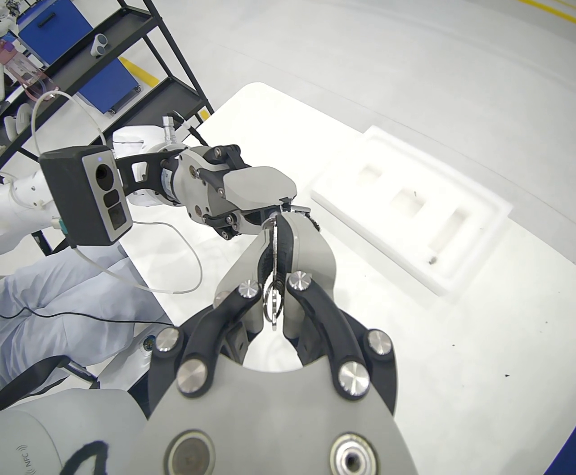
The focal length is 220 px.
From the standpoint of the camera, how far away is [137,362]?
69.7 cm

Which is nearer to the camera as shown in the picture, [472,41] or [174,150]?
[174,150]

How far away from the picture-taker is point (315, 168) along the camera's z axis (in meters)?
0.499

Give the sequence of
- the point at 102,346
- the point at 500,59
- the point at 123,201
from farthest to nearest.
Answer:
1. the point at 500,59
2. the point at 102,346
3. the point at 123,201

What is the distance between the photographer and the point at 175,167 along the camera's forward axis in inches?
8.55

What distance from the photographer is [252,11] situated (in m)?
1.954

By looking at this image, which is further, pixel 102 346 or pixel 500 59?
pixel 500 59

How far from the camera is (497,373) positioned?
30.2cm

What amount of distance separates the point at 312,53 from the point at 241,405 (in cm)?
201.9

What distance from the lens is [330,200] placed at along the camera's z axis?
0.423 m

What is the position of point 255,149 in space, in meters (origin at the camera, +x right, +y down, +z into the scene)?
(-0.065, -0.198, 0.553)

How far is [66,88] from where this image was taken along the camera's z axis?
0.642 metres

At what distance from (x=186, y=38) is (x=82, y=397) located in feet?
9.118

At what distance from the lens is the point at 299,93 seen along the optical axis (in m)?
1.426

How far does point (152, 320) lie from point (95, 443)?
39.0cm

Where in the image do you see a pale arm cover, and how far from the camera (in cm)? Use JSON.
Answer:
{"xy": [68, 432], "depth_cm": 24.9}

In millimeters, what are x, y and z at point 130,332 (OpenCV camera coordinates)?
(-438, 313, 605)

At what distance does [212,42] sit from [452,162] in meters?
2.190
